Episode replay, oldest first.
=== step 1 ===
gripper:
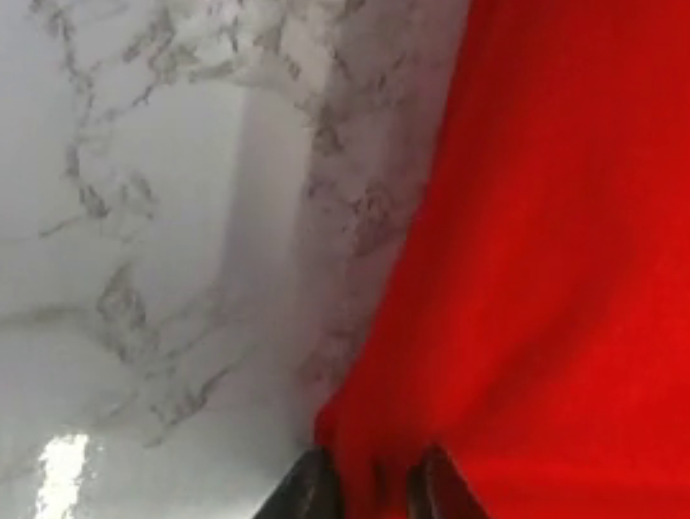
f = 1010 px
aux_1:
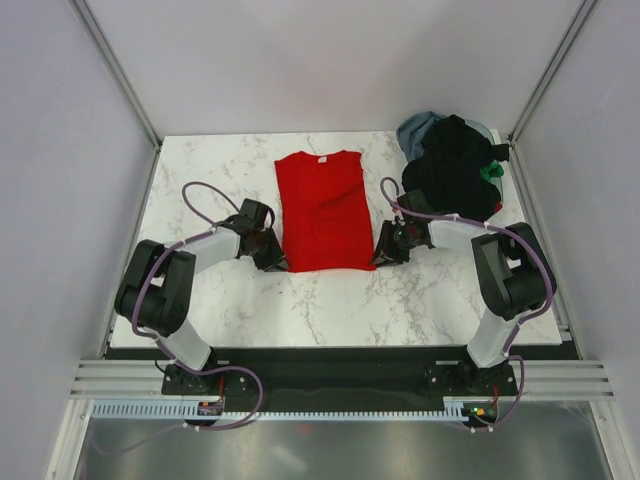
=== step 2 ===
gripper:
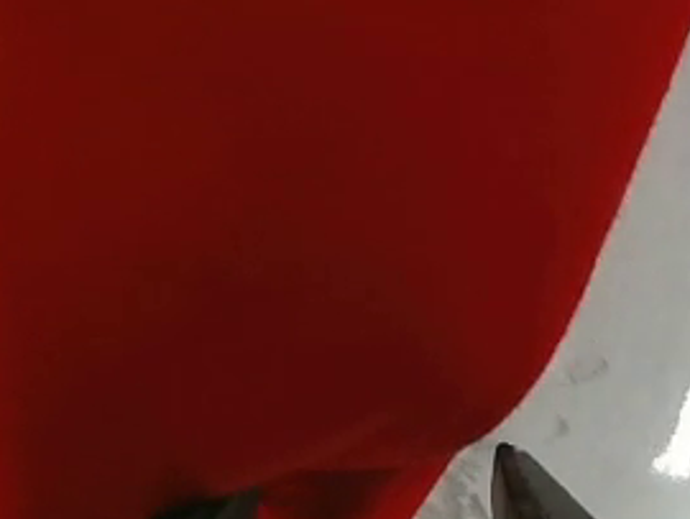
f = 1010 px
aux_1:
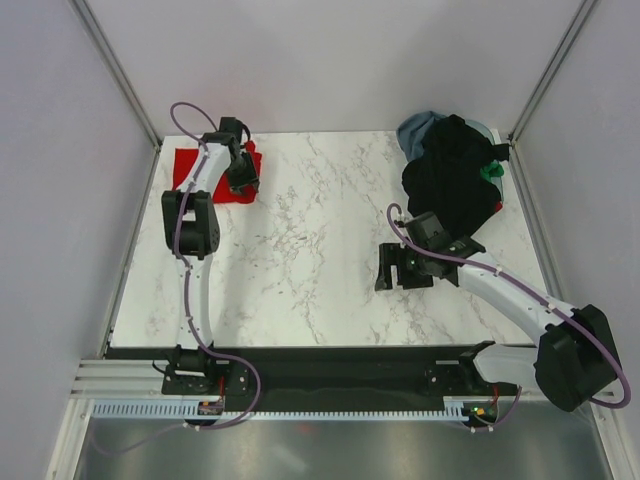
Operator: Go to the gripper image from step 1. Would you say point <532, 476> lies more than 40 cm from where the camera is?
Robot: no
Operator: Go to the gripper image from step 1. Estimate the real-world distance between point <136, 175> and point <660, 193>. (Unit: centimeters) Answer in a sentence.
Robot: The distance from point <136, 175> to point <660, 193> is 7.2 cm.
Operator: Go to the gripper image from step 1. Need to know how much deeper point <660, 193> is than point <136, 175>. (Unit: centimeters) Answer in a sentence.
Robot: With point <136, 175> set to zero depth, point <660, 193> sits at 2.8 cm.
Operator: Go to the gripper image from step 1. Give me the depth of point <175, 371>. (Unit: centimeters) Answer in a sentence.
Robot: The camera's distance to point <175, 371> comes out to 12.8 cm.
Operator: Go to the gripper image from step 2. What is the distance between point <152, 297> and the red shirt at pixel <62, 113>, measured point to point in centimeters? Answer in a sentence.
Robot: The Euclidean distance from point <152, 297> to the red shirt at pixel <62, 113> measures 2.6 cm.
